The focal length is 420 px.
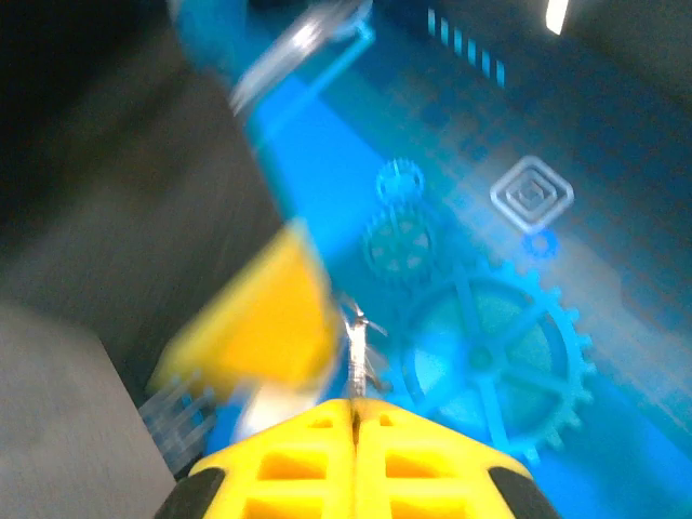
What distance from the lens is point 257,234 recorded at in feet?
0.25

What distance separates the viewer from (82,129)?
0.237 feet

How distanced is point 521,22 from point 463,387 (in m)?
0.59

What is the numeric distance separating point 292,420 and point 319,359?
1.5 centimetres

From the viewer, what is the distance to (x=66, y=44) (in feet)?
0.21

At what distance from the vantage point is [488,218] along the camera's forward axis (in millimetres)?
637

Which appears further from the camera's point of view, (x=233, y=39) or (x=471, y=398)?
(x=233, y=39)

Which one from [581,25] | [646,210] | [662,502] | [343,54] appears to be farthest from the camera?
[343,54]

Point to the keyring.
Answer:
[357,344]

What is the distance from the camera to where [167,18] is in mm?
76

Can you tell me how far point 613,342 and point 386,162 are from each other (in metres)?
0.42

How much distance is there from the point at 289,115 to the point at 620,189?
0.55m

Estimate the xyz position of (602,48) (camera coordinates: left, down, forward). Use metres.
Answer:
(-0.392, -0.332, 0.644)

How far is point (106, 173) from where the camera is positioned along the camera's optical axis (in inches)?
2.77

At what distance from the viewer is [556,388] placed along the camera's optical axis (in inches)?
22.16

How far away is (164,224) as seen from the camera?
0.07 m

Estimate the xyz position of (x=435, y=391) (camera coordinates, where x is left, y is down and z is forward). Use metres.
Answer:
(-0.125, 0.183, 0.604)

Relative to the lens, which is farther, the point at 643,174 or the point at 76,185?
the point at 643,174
